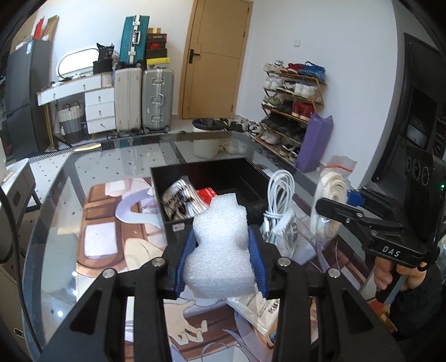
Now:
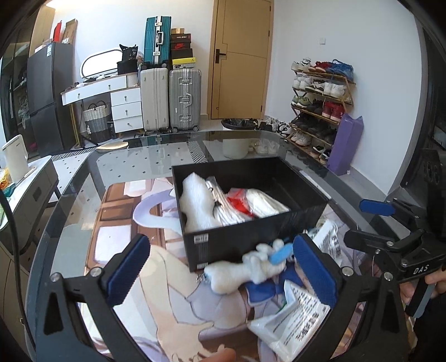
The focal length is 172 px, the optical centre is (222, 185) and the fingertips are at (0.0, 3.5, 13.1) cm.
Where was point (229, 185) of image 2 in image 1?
[200, 183]
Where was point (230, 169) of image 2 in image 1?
[201, 169]
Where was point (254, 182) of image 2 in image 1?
[223, 181]
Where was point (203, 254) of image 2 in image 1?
[181, 241]
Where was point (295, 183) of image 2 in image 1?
[260, 181]
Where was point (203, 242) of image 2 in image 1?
[180, 230]
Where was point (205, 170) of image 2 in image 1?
[178, 170]
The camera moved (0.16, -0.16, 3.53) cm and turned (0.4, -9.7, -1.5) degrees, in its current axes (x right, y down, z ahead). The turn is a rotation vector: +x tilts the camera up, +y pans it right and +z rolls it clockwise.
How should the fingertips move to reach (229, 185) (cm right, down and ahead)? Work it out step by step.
In image 1: (200, 183)
Lens distortion: small
With the camera's turn undone = (200, 183) rotated by (-0.4, 9.7, 1.5) degrees = (229, 184)
Disparity in y = 184 - 185 = -1 px, too small to triangulate
Estimated depth ≈ 26.8 cm
Right of the camera = (x - centre x) * depth / focal length = (229 - 222) * 26.8 / 172 = 1.1 cm
Down from the camera = (y - centre y) * depth / focal length = (185 - 185) * 26.8 / 172 = 0.0 cm
Offset = (right, down, depth) - fingertips = (1.1, 0.0, 26.8) - (0.0, 3.5, 13.1) = (1.1, -3.5, 13.7) cm
Is that point where the fingertips would close? no
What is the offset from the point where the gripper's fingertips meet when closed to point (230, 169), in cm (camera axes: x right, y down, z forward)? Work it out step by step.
In image 1: (201, 169)
Lens distortion: small
With the camera's turn undone = (201, 169) rotated by (-0.4, 9.7, 1.5) degrees = (231, 170)
Disparity in x = 231 - 230 = 1 px, too small to triangulate
Estimated depth ≈ 25.5 cm
Right of the camera = (x - centre x) * depth / focal length = (230 - 222) * 25.5 / 172 = 1.2 cm
Down from the camera = (y - centre y) * depth / focal length = (169 - 185) * 25.5 / 172 = -2.4 cm
Offset = (right, down, depth) - fingertips = (1.2, -2.4, 25.5) - (0.0, 3.5, 13.1) = (1.2, -5.9, 12.4) cm
Is that point where the fingertips would close? no
